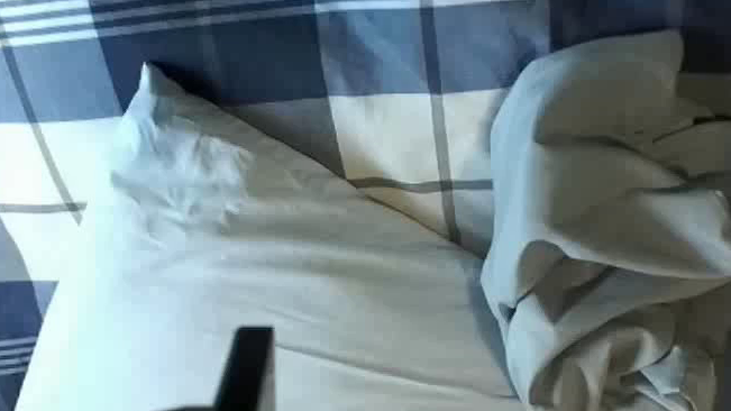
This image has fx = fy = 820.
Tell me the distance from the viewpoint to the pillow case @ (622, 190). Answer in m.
0.512 metres
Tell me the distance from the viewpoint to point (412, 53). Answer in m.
0.578 metres
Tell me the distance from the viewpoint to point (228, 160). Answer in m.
0.598 metres
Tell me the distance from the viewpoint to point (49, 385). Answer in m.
0.678 metres
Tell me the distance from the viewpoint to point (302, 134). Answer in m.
0.621 metres
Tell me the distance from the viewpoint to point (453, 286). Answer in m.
0.625 metres
